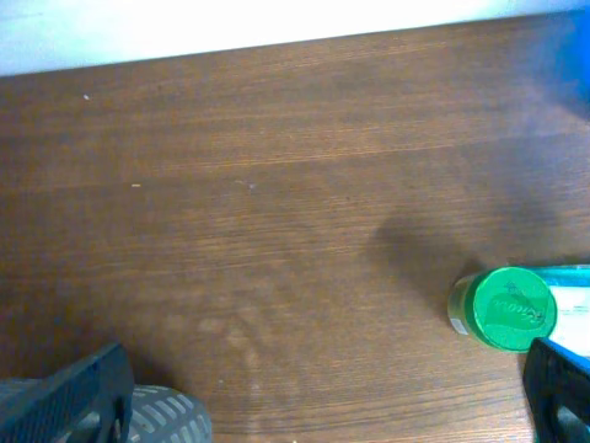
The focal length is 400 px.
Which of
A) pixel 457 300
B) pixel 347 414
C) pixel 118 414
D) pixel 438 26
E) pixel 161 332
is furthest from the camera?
pixel 438 26

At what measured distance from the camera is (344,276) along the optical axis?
1.327 feet

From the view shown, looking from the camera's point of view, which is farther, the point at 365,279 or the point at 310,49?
the point at 310,49

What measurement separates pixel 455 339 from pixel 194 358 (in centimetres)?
25.8

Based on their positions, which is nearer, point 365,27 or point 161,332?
point 161,332

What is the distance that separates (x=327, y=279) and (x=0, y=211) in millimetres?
374

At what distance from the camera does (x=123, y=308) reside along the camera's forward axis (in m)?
0.429

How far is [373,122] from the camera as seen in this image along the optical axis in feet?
1.430

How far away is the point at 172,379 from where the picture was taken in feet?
1.330

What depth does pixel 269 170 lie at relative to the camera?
1.445ft

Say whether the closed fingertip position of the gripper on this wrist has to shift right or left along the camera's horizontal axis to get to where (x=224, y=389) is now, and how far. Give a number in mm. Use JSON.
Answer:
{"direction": "left", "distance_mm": 76}

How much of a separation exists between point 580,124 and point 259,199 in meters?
0.357

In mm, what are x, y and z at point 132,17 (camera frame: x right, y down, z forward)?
(-168, -211, 429)

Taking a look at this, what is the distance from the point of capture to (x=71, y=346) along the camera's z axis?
1.403 ft

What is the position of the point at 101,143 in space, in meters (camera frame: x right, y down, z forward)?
(-0.219, -0.089, 0.475)

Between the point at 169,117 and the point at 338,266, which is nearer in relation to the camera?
the point at 338,266

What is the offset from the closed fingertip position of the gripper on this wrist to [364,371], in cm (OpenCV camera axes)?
(6.0, 11.1, 28.7)

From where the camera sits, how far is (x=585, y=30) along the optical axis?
1.337 ft

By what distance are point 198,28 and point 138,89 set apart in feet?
0.337

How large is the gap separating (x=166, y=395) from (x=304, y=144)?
27.6cm

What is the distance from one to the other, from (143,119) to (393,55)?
298 mm

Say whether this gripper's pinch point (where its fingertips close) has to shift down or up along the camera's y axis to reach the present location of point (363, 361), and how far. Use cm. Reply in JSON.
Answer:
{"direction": "down", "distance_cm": 10.2}

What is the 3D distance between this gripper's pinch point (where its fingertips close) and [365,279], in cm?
31.4

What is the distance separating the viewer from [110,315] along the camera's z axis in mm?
429

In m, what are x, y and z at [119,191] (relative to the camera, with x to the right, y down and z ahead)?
(-0.192, -0.033, 0.459)

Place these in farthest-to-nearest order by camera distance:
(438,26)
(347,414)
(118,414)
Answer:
1. (438,26)
2. (347,414)
3. (118,414)

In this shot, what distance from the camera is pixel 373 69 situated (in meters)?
0.450
